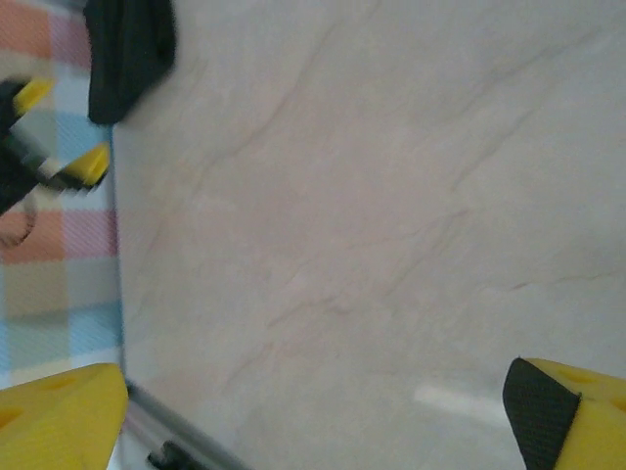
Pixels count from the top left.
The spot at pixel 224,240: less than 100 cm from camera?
Yes.
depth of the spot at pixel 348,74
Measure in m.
0.303 m.
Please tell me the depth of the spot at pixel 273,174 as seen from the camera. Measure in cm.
37.3 cm.
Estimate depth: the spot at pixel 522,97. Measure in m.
0.217 m.
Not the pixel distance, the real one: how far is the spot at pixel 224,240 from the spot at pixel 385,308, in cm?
22.2 cm.
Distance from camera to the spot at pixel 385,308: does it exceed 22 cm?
Yes.
